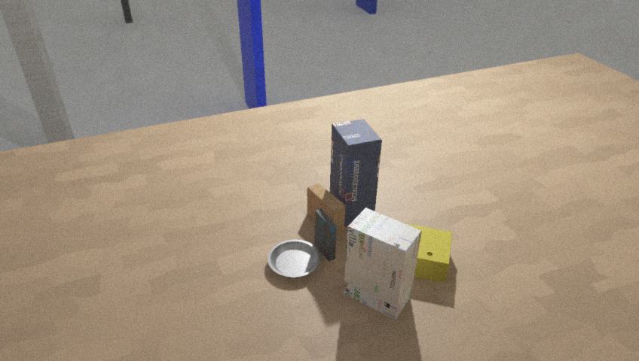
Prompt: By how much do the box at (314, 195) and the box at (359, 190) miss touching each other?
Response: 4 millimetres.

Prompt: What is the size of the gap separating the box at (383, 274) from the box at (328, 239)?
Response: 38 millimetres.

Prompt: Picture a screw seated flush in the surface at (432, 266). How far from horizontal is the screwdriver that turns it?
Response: 0°.

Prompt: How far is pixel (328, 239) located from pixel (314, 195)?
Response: 81 millimetres.

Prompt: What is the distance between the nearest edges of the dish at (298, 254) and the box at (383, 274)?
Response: 44 millimetres.

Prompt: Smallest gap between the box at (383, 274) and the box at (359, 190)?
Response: 87 millimetres.

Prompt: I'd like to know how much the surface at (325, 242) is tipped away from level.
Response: 90°.

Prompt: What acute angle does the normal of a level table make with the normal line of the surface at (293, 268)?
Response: 0°.

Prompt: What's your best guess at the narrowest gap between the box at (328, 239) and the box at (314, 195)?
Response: 19 millimetres.

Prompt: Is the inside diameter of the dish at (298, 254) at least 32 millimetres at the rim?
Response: Yes.

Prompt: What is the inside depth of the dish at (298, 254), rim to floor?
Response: 8 millimetres.

